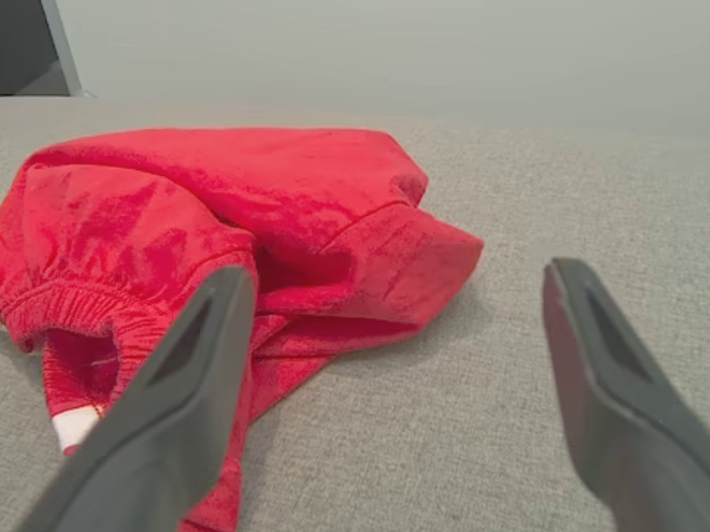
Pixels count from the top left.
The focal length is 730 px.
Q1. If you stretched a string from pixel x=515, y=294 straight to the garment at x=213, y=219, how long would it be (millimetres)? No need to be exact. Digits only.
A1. 126

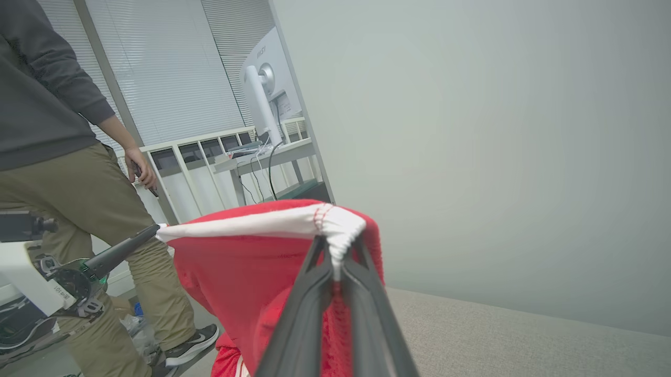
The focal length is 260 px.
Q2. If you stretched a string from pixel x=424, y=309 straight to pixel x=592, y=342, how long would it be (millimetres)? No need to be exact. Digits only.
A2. 240

